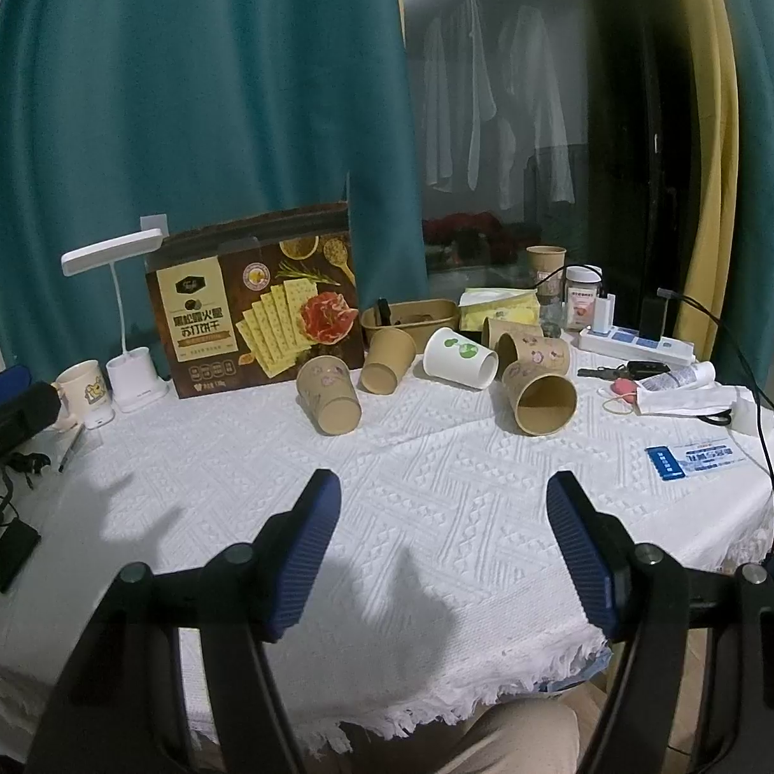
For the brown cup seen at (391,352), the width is 2.4 inches.
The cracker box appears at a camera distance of 21.1 inches.
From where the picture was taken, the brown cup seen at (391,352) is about 21.7 inches away.
